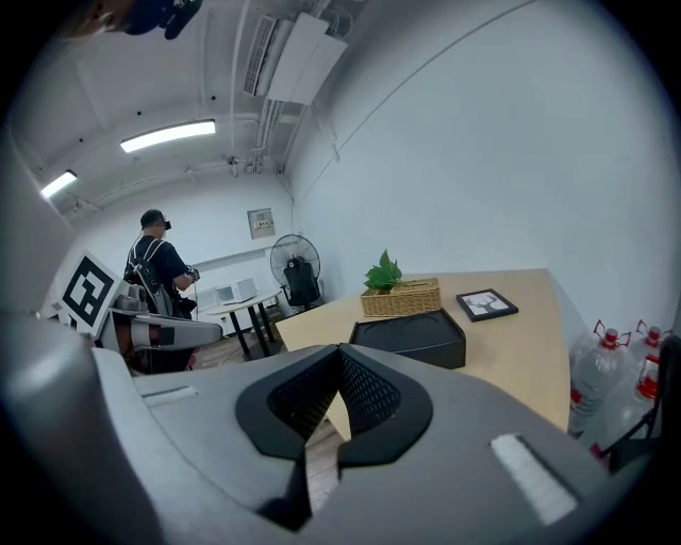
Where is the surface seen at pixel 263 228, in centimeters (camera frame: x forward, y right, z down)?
(284.8, -151.7, -76.5)

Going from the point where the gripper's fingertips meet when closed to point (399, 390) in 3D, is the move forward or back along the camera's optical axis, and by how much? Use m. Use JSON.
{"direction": "back", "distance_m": 0.053}

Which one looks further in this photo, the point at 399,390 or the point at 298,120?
the point at 298,120

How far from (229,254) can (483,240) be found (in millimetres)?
3344

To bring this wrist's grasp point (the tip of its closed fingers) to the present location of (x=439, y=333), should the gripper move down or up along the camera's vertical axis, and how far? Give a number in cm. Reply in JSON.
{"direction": "down", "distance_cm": 8.5}

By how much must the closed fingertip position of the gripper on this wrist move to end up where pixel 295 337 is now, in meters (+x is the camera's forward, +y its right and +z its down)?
(0.486, -0.180, 0.223)

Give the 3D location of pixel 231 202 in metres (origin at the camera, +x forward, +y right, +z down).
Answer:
(2.543, -2.084, -1.229)

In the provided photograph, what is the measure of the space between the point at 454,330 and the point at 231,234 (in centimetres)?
329.3

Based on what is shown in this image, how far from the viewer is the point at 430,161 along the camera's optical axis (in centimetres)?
81.3

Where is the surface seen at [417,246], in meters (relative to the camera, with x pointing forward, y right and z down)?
(1.078, 0.534, -0.156)

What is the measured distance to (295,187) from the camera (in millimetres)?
2798

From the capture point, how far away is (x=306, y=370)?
71 millimetres

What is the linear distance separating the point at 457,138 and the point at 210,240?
11.366 ft

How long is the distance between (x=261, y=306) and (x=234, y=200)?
206.8 cm

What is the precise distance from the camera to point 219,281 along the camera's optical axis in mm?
2452

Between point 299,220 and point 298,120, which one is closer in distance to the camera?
point 298,120

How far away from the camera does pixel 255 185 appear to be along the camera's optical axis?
275.8 cm

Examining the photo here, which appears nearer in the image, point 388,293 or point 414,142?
point 388,293

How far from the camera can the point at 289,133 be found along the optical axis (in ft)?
6.912

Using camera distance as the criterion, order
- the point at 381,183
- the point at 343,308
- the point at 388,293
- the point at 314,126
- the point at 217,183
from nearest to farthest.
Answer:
the point at 388,293 < the point at 343,308 < the point at 381,183 < the point at 314,126 < the point at 217,183

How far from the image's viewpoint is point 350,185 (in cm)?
152.1

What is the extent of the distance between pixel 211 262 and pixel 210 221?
73.5 centimetres

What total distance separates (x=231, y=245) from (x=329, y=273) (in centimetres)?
187.6

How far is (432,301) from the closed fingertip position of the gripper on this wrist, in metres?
0.499

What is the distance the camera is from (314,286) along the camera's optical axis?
8.816ft

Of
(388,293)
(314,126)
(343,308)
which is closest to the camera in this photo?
(388,293)

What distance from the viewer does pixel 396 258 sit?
127.9 cm
